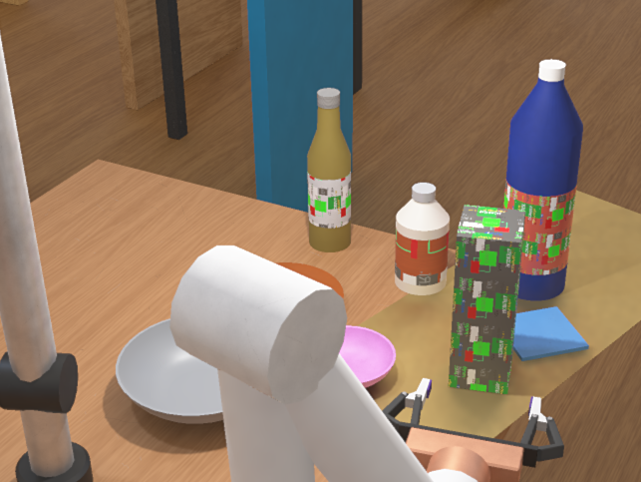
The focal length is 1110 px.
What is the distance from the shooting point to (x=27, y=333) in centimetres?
104.0

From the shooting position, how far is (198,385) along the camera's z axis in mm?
1309

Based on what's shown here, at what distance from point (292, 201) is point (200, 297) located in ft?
6.736

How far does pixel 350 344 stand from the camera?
1363mm

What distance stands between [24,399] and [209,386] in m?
0.282

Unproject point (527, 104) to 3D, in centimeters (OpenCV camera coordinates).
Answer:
(25.2, -16.6, 135.6)

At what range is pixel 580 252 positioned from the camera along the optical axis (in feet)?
5.118

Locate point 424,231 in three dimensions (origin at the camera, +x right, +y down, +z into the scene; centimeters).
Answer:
(13.2, -1.3, 142.3)

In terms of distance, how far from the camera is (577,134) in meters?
1.351

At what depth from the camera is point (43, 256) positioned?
157.0cm

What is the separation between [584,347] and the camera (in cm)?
136.5

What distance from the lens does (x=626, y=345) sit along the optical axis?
7.922 ft

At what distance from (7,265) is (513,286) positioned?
541mm

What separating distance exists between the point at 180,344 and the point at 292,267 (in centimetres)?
70.7

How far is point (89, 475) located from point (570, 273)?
710 millimetres

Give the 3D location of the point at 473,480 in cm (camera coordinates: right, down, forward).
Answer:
(13.6, 21.4, 100.1)

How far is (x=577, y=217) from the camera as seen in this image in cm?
164.6
